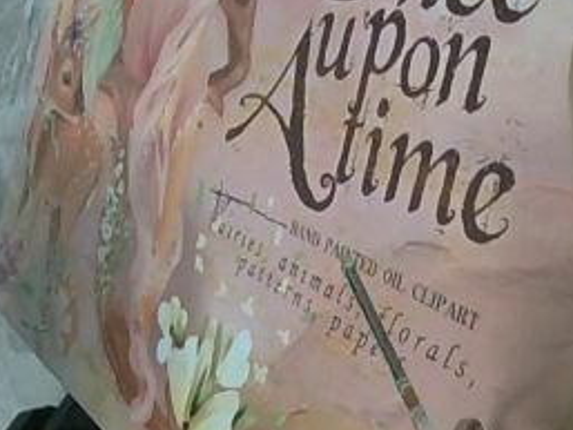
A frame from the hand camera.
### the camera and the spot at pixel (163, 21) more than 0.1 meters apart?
Yep

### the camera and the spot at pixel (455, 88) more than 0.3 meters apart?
Nope

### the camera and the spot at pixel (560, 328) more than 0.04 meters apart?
Yep

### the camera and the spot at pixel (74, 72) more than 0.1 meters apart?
Yep

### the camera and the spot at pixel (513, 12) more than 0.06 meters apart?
Yep

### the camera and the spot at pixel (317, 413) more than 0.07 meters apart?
Yep

